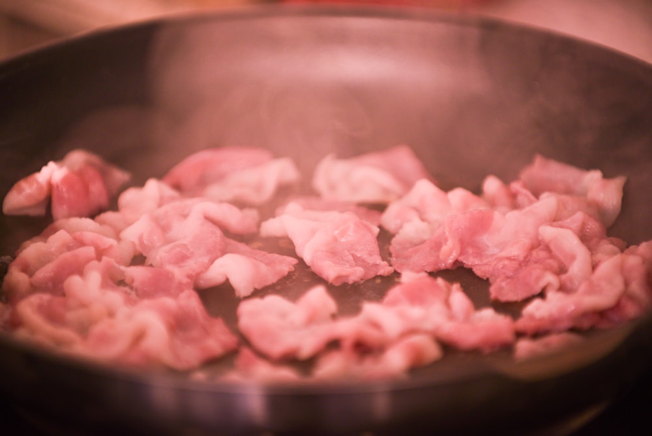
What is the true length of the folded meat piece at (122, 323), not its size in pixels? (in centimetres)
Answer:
I make the folded meat piece at (122, 323) about 8.0 cm.
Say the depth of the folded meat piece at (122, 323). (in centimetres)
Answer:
32.1 cm, roughly.
